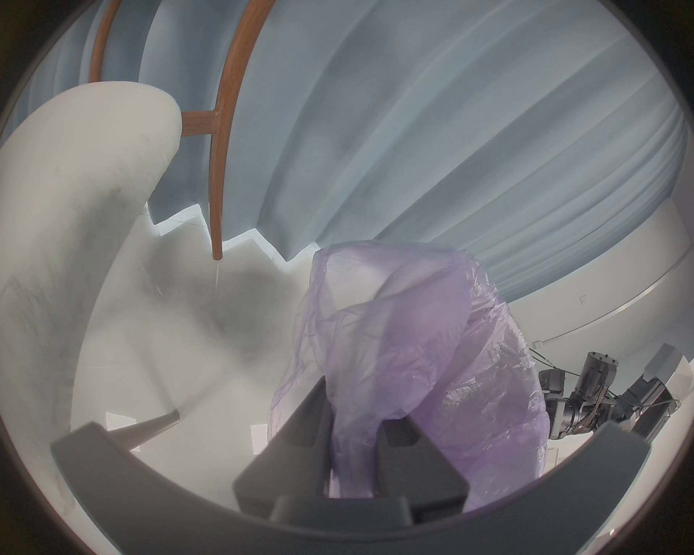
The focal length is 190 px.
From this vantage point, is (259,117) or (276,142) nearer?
(259,117)

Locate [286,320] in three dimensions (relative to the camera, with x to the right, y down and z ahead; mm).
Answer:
(-174, 122, 515)

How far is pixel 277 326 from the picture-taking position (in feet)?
1.62

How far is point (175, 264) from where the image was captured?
1.279 feet

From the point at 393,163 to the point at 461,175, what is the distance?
22.3 cm

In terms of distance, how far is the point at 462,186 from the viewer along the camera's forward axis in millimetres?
443

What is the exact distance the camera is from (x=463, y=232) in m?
0.64

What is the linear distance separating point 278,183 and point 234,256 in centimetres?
25.4

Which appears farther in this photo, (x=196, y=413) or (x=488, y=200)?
(x=488, y=200)

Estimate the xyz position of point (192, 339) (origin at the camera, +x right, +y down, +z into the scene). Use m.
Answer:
(-0.368, 0.147, 0.354)

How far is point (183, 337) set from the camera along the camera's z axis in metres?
0.34

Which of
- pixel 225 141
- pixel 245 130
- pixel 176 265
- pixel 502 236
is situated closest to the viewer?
pixel 225 141

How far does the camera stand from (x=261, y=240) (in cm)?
57.1

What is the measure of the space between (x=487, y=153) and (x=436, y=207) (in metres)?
0.22

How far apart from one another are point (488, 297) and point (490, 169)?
0.46m

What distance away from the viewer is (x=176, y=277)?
381mm

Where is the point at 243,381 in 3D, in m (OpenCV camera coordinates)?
(-0.252, 0.252, 0.381)

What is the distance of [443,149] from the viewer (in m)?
0.31

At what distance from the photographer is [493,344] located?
0.481 feet

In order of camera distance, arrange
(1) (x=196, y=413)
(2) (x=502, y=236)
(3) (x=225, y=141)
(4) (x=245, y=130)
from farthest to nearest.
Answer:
(2) (x=502, y=236) > (1) (x=196, y=413) > (4) (x=245, y=130) > (3) (x=225, y=141)

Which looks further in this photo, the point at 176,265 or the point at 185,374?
the point at 176,265

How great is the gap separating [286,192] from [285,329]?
1.192ft

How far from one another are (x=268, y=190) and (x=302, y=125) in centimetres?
19.4
